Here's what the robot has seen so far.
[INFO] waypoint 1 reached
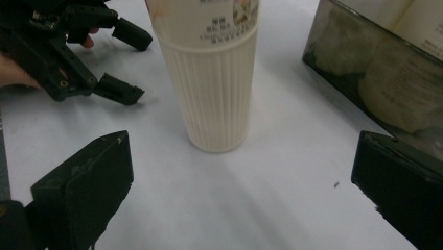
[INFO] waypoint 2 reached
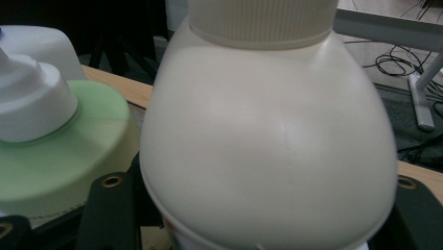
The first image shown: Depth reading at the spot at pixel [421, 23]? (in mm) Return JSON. {"value_mm": 148}
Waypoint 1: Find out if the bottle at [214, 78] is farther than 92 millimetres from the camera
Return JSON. {"value": true}
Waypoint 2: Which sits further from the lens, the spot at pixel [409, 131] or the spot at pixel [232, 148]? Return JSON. {"value": "spot at pixel [409, 131]"}
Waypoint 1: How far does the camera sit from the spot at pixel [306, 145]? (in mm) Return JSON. {"value_mm": 202}
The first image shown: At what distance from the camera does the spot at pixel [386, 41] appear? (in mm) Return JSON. {"value_mm": 166}
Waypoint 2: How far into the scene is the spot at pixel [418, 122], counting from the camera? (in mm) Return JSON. {"value_mm": 1206}
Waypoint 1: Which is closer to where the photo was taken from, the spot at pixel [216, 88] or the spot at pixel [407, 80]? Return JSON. {"value": "spot at pixel [216, 88]"}
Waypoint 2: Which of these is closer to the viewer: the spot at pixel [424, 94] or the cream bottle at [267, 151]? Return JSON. {"value": "cream bottle at [267, 151]"}
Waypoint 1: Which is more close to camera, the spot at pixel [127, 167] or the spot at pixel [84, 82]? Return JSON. {"value": "spot at pixel [127, 167]"}
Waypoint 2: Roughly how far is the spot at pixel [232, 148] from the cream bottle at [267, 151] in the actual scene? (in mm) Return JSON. {"value_mm": 9}
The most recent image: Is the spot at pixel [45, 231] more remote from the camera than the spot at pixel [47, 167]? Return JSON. {"value": false}
